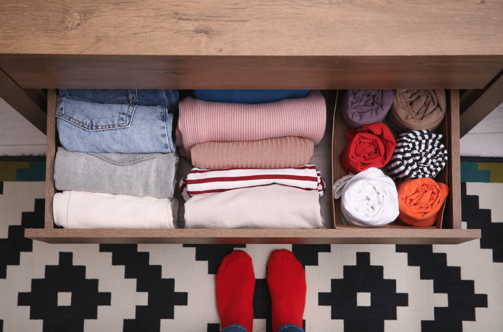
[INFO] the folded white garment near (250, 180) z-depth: 0.753 meters
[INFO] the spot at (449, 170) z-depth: 0.755 meters
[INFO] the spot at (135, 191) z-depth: 0.751 meters
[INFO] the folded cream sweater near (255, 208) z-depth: 0.737 meters
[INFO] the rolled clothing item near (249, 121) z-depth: 0.741 meters
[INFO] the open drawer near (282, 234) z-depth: 0.716 meters
